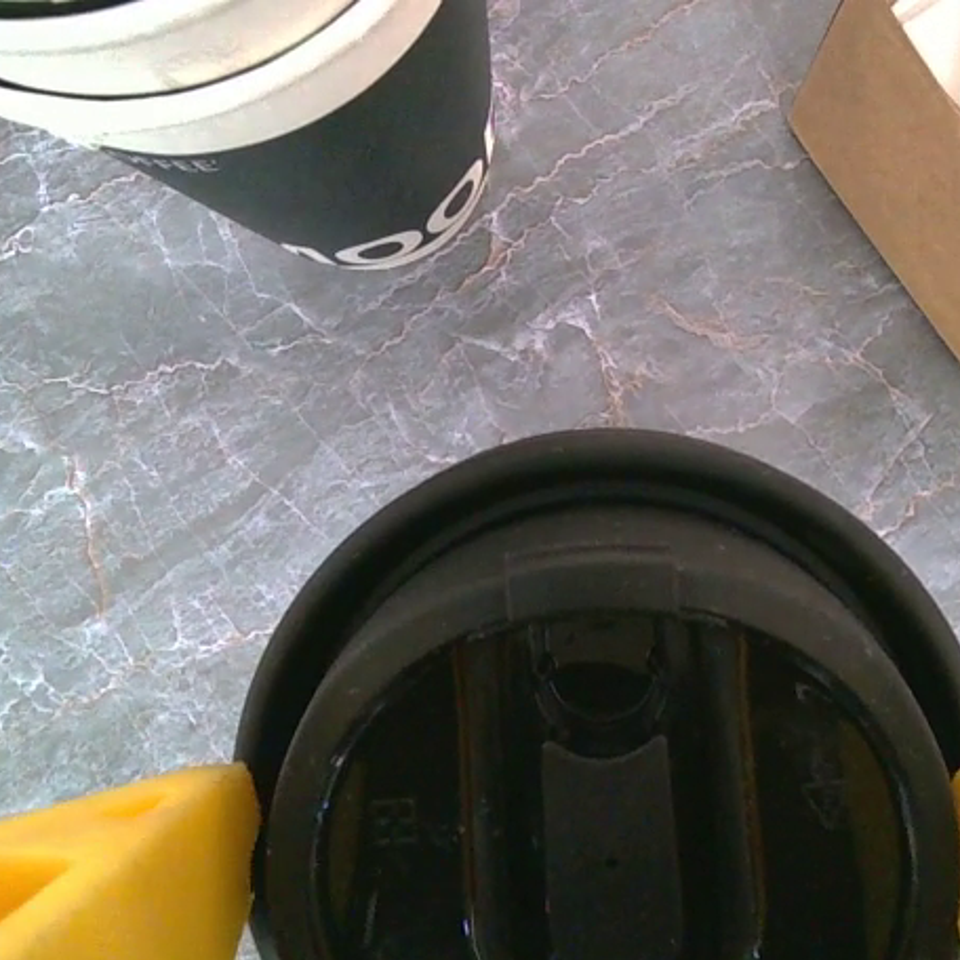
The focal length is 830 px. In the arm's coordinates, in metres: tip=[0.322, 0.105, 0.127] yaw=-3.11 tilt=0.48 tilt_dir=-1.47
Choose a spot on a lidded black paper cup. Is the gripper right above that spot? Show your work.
Lidded black paper cup: at (613, 632)
Where the gripper would land: (603, 808)
Error right in the image ≈ 0.001 m
Error up in the image ≈ 0.022 m
Image right, in the arm's axes = (cos(yaw), sin(yaw)) = (cos(-3.11), sin(-3.11)) = (-1.000, -0.032)
Image up, in the arm's axes = (-sin(yaw), cos(yaw)) = (0.032, -1.000)
Move = error right × image right + error up × image up = 0.001 × (-1.000, -0.032) + 0.022 × (0.032, -1.000) = (0.000, -0.022) m
Target = tip + move = (0.322, 0.105) + (0.000, -0.022) = (0.322, 0.083) m
Length of the move = √(0.000² + (-0.022)²) = 0.022 m
Lined up (within 0.02 m)? 0.022 ≥ 0.02, so no
